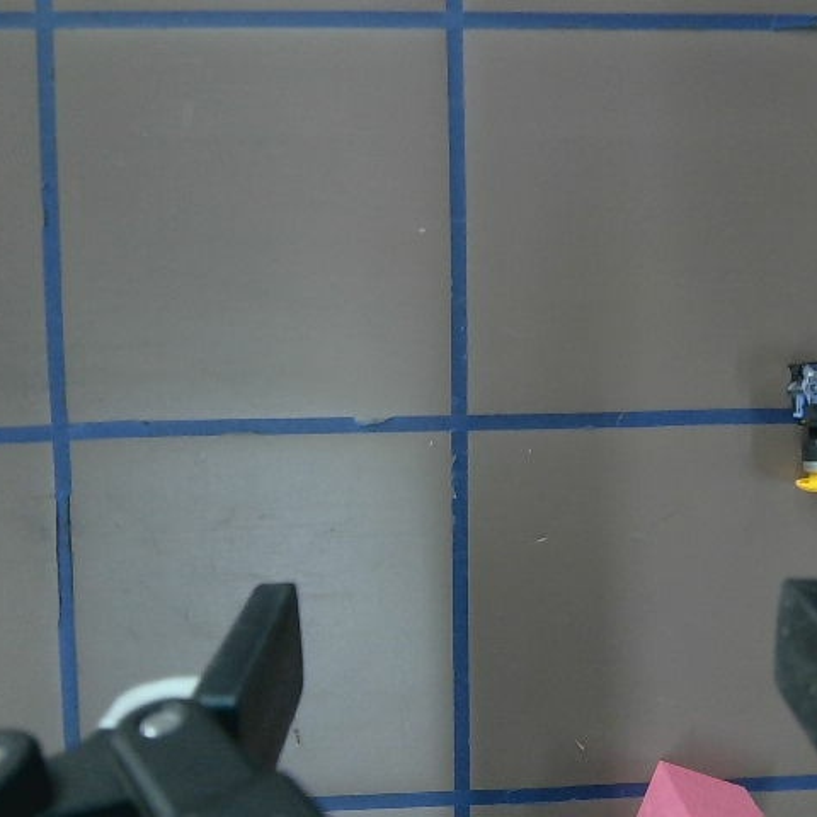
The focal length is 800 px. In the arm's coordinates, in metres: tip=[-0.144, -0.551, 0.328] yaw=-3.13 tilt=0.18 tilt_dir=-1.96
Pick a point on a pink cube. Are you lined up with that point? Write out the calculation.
Pink cube: at (679, 792)
Spot straight below the gripper: (475, 448)
Error right in the picture ~ 0.118 m
Error up in the picture ~ -0.204 m
Picture right, in the arm's axes = (cos(yaw), sin(yaw)) = (cos(-3.13), sin(-3.13)) = (-1.000, -0.012)
Picture up, in the arm's axes = (-sin(yaw), cos(yaw)) = (0.012, -1.000)
Move = error right * picture right + error up * picture up = 0.118 * (-1.000, -0.012) + (-0.204) * (0.012, -1.000) = (-0.120, 0.203) m
Target = tip + move = (-0.144, -0.551) + (-0.120, 0.203) = (-0.264, -0.348) m
Distance to move = sqrt((-0.120)**2 + 0.203**2) = 0.236 m
Lined up (within 0.02 m)? 0.236 >= 0.02, so no
